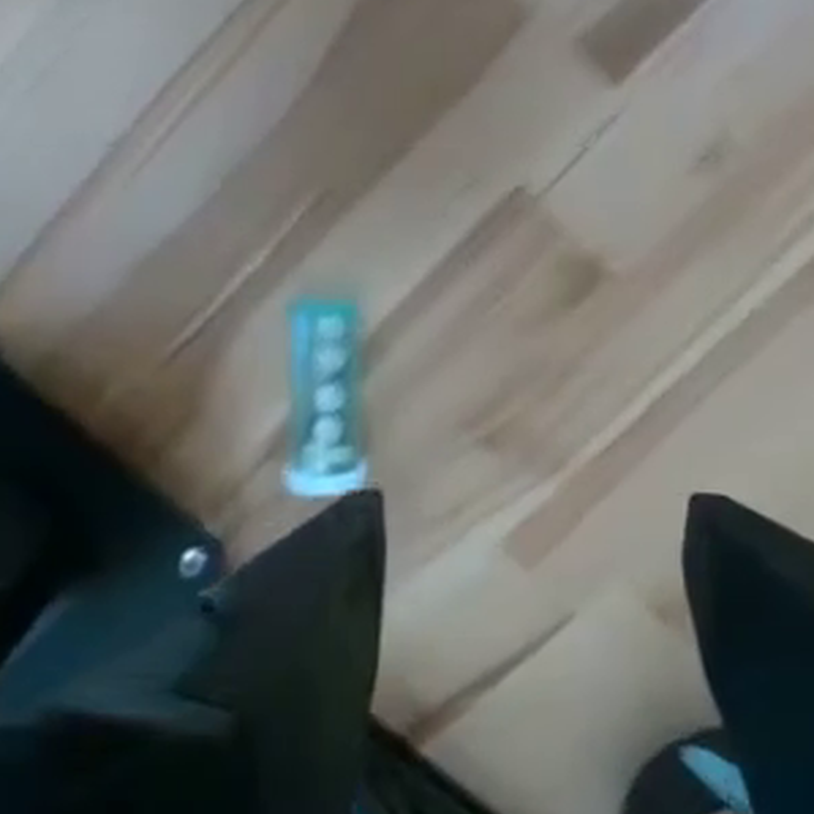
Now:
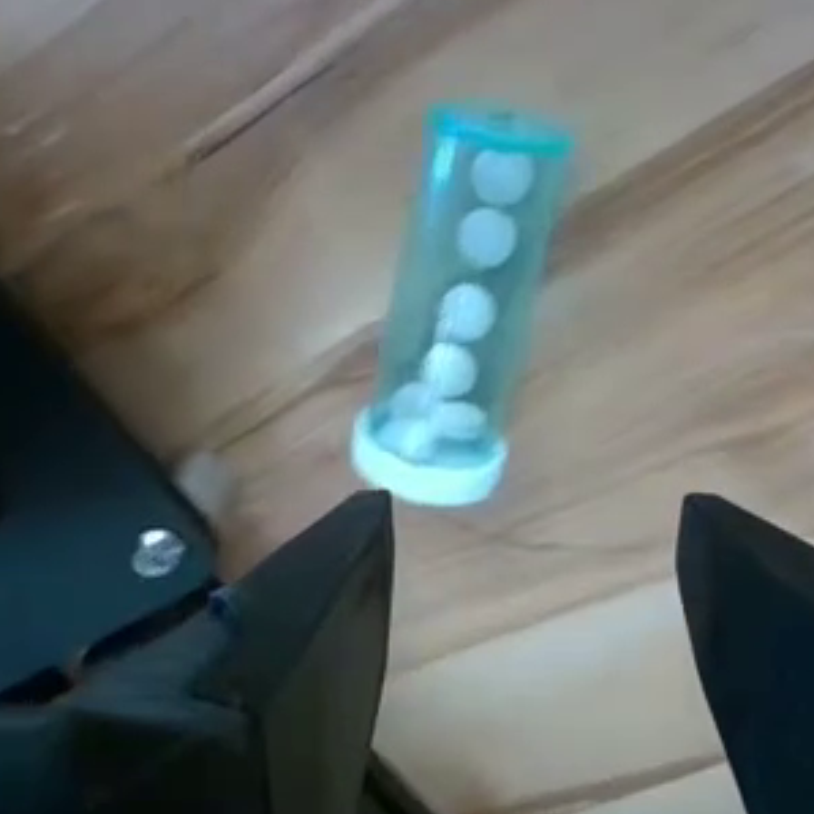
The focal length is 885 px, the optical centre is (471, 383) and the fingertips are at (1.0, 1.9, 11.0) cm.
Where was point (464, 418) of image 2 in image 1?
[341, 453]
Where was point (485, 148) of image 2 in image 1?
[320, 315]
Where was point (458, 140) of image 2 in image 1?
[305, 315]
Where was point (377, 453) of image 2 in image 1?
[300, 478]
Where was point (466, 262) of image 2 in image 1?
[323, 373]
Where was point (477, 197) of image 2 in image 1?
[320, 340]
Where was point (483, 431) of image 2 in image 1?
[352, 457]
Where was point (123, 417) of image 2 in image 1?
[166, 499]
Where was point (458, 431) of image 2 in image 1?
[339, 459]
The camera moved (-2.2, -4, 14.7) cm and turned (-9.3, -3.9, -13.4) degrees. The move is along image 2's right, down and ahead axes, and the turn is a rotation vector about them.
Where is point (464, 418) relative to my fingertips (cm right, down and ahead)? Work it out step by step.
In image 1: (341, 453)
Lens distortion: small
Corrected for the turn = (341, 453) rotated by (9.3, 3.9, 13.4) degrees = (405, 285)
Shift in y = 285 - 418 = -133 px
Pixels from centre = 285 - 383 = -98 px
Depth = (focal length · move down - pixels from centre · move ahead) / shift = (885 · (-4) - (-98) · 14.7) / (-133) = (-3540 - (-1440.6)) / (-133) = -2099.4 / (-133) = 15.8 cm
Right of the camera = (x - centre x) · depth / focal length = (464 - 471) · 15.8 / 885 = -0.1 cm
Down from the camera = (y - centre y) · depth / focal length = (418 - 383) · 15.8 / 885 = 0.6 cm
From the fingertips = (right, down, depth) - fingertips = (-0.1, 0.6, 15.8) - (1.0, 1.9, 11.0) = (-1.1, -1.3, 4.8) cm
Is that point where the fingertips would close? no
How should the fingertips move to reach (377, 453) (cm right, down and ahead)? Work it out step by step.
In image 1: (300, 478)
Lens distortion: small
Corrected for the turn = (300, 478) rotated by (9.3, 3.9, 13.4) degrees = (361, 300)
Shift in y = 300 - 453 = -153 px
Pixels from centre = 300 - 383 = -83 px
Depth = (focal length · move down - pixels from centre · move ahead) / shift = (885 · (-4) - (-83) · 14.7) / (-153) = (-3540 - (-1220.1)) / (-153) = -2319.9 / (-153) = 15.2 cm
Right of the camera = (x - centre x) · depth / focal length = (377 - 471) · 15.2 / 885 = -1.6 cm
Down from the camera = (y - centre y) · depth / focal length = (453 - 383) · 15.2 / 885 = 1.2 cm
From the fingertips = (right, down, depth) - fingertips = (-1.6, 1.2, 15.2) - (1.0, 1.9, 11.0) = (-2.6, -0.7, 4.2) cm
Is that point where the fingertips would close? no
